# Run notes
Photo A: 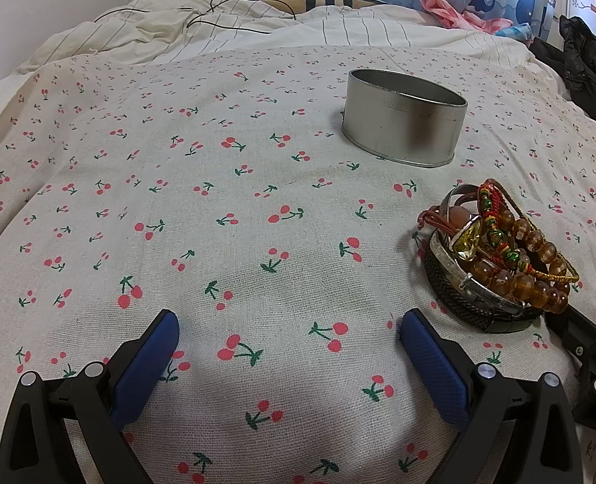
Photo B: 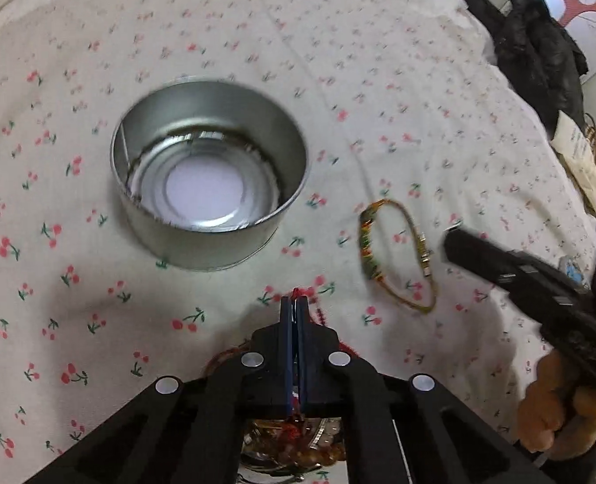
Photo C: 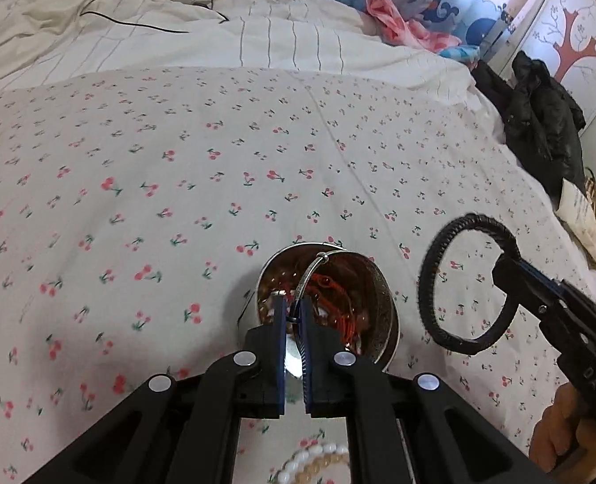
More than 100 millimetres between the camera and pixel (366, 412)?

no

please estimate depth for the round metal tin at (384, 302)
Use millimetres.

184

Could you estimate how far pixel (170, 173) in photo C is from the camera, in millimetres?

222

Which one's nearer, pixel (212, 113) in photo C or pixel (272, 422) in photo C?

pixel (272, 422) in photo C

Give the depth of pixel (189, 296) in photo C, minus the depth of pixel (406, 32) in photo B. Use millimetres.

-140

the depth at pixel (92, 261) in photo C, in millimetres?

155

